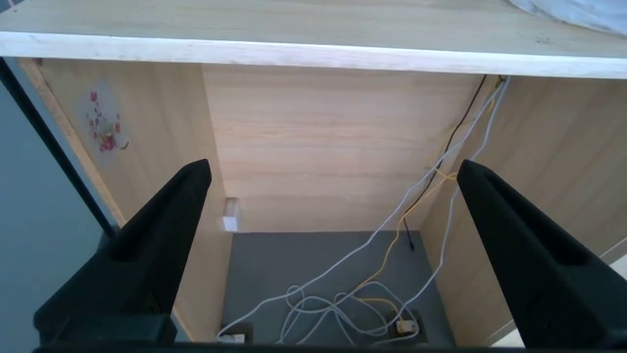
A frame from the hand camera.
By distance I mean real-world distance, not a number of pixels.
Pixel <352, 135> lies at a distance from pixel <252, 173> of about 32.4cm.
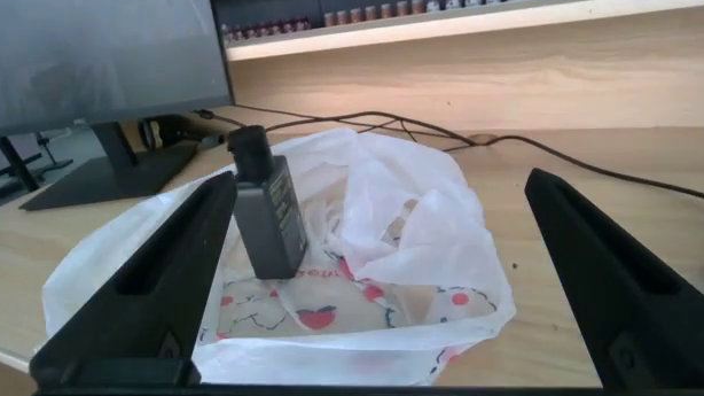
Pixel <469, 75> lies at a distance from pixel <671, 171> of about 27.2cm.
